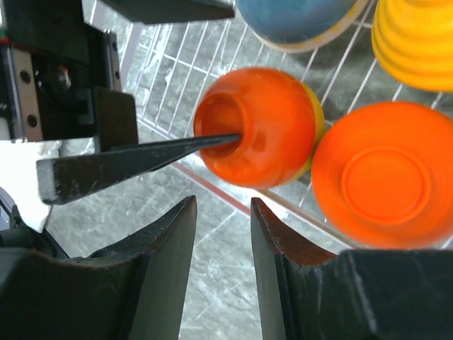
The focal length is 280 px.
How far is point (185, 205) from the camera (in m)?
0.130
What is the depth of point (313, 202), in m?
0.305
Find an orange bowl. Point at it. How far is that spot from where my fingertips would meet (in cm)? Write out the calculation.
Where the fingertips would meet: pixel (222, 203), depth ≈ 14.9 cm
Orange bowl: pixel (262, 104), depth ≈ 20.6 cm
Forward = object depth - fingertip depth = 20.6 - 14.9 = 5.7 cm
Right of the fingertips ≈ 2.8 cm
Down from the fingertips ≈ -6.6 cm
Straight-line distance = √(forward² + right² + down²) = √(5.7² + 2.8² + (-6.6)²) = 9.2 cm
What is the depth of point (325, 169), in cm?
20.4
